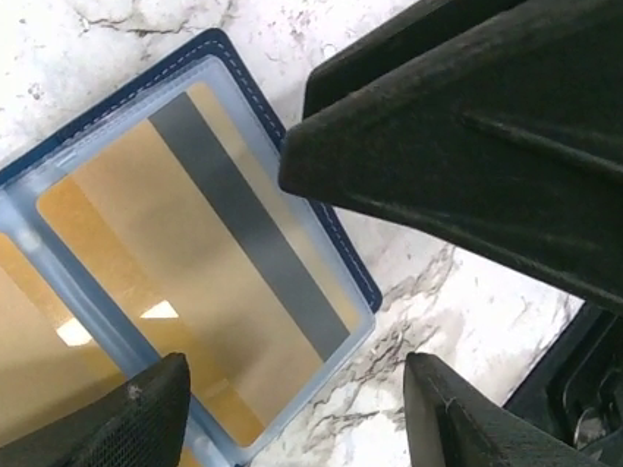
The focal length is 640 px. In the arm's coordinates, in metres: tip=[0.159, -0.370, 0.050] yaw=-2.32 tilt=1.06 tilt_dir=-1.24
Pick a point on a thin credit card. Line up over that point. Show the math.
Thin credit card: pixel (128, 251)
Where the gripper would land: (226, 356)
Offset right in the picture ~ -0.027 m
Offset up in the picture ~ 0.028 m
Picture right, in the arm's axes = (cos(yaw), sin(yaw)) = (cos(-2.32), sin(-2.32)) = (-0.681, -0.732)
Picture up, in the arm's axes = (-sin(yaw), cos(yaw)) = (0.732, -0.681)
Move = offset right * picture right + offset up * picture up = -0.027 * (-0.681, -0.732) + 0.028 * (0.732, -0.681) = (0.039, 0.001) m
New position = tip + move = (0.159, -0.370) + (0.039, 0.001) = (0.198, -0.369) m
Distance to move = sqrt(0.039**2 + 0.001**2) = 0.039 m
Already lined up (within 0.02 m)? 0.039 >= 0.02, so no
